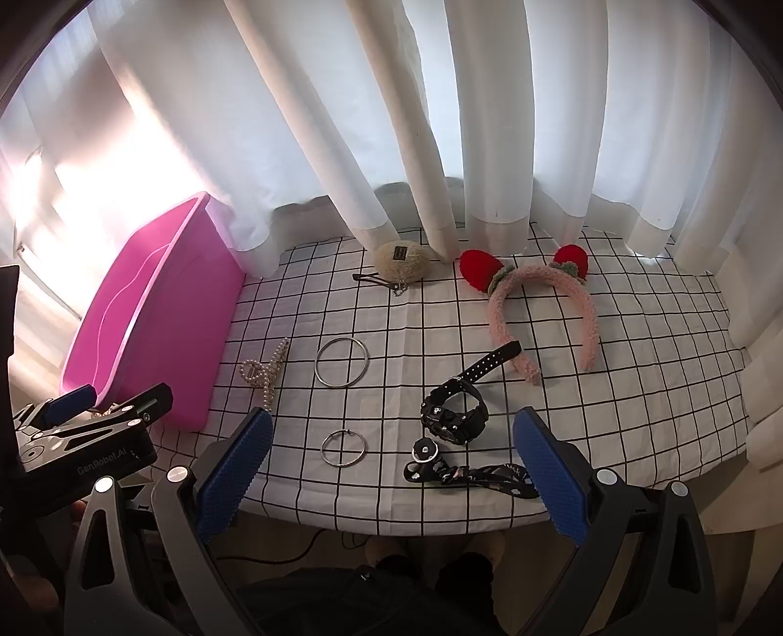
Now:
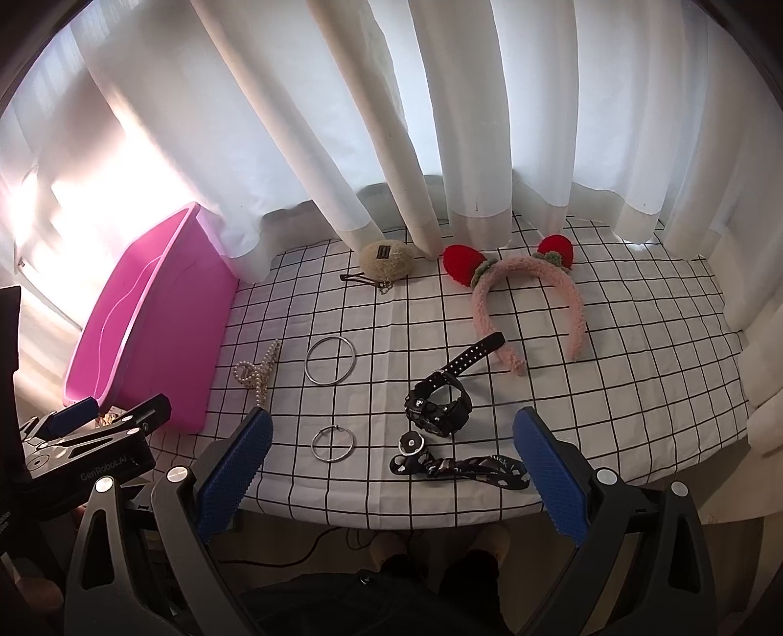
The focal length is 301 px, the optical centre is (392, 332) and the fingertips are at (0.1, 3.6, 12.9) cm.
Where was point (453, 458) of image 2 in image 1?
[467, 466]
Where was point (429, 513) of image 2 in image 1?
[441, 521]
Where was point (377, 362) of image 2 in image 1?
[391, 366]
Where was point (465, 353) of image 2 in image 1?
[482, 361]
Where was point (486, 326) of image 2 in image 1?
[503, 333]
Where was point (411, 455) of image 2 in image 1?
[426, 463]
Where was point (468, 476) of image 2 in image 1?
[481, 484]
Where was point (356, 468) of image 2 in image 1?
[367, 473]
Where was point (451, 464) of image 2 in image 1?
[465, 471]
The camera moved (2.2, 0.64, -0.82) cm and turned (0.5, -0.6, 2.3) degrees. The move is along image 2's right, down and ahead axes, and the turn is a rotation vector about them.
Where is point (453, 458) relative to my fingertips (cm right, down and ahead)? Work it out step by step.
Match in image 1: (467, 466)
Lens distortion: too large to triangulate
Depth by eye ~ 29.2 cm
Right of the camera ~ 6.5 cm
Down from the camera ~ 13.2 cm
Offset = (right, down, depth) - fingertips = (6.5, 13.2, 29.2) - (0.1, 3.6, 12.9) = (6.4, 9.6, 16.3) cm
Between the fingers? no
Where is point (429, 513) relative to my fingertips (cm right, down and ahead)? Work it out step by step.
Match in image 1: (441, 521)
Lens distortion: too large to triangulate
Depth by eye ~ 26.7 cm
Right of the camera ~ 3.9 cm
Down from the camera ~ 18.6 cm
Offset = (right, down, depth) - fingertips = (3.9, 18.6, 26.7) - (0.1, 3.6, 12.9) = (3.8, 15.0, 13.8) cm
Between the fingers? no
